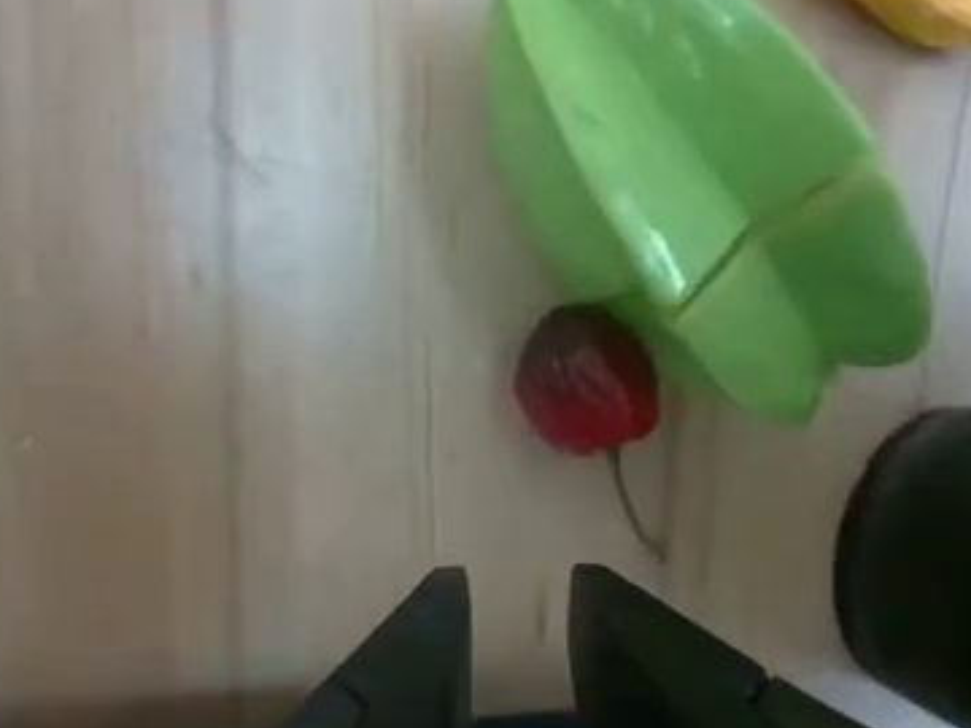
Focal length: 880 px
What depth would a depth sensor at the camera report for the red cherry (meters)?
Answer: I'd say 0.140 meters.
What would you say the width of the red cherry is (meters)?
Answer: 0.024 meters
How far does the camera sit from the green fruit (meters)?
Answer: It's 0.117 meters away.
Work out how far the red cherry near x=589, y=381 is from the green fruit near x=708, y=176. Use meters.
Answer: Around 0.036 meters, point to point.
